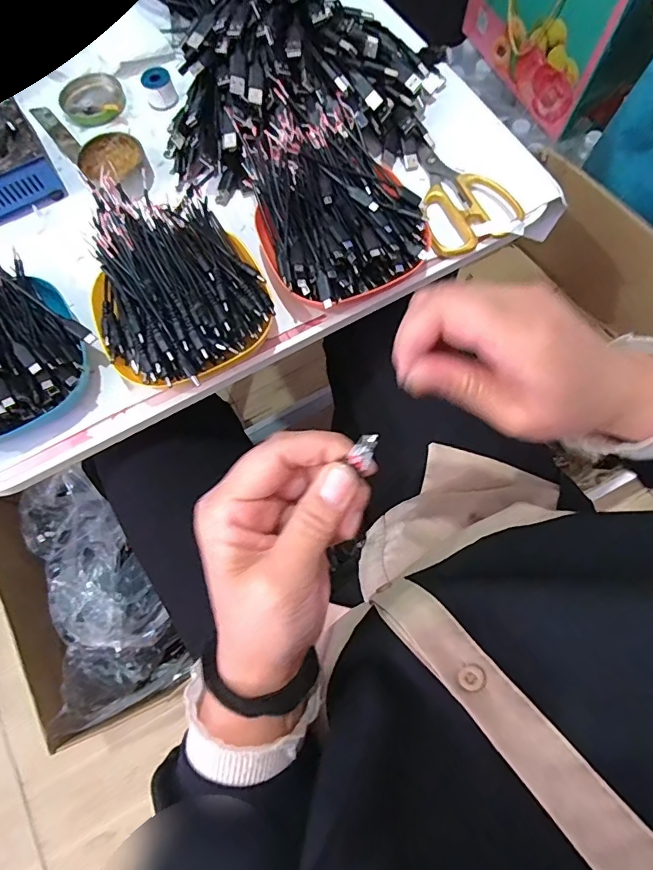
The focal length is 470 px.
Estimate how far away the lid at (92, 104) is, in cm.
49.8
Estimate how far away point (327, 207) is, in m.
0.375
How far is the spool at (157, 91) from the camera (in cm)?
48.4
